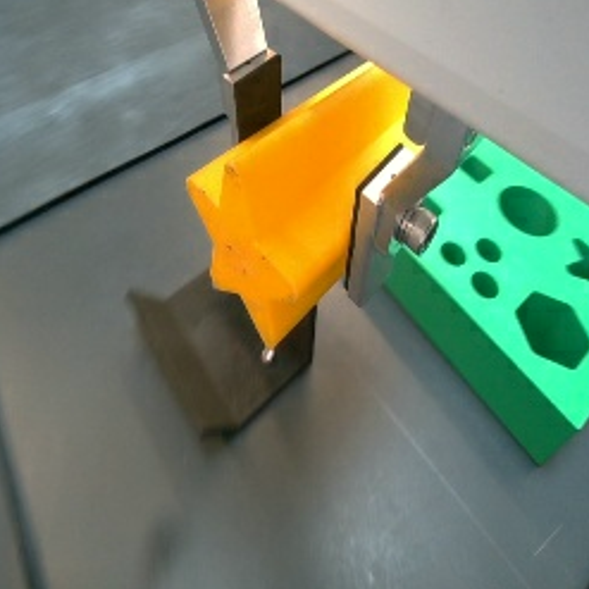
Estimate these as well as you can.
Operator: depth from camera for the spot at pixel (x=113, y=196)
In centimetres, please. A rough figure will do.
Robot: 42 centimetres
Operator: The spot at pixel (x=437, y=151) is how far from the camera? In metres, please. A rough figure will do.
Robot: 0.10 metres
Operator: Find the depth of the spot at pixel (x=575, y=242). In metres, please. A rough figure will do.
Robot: 0.33 metres
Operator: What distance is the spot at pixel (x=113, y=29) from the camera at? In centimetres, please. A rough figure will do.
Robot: 43 centimetres
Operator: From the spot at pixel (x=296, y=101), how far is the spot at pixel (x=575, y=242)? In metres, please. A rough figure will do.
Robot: 0.35 metres
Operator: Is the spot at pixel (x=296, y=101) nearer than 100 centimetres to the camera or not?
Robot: yes
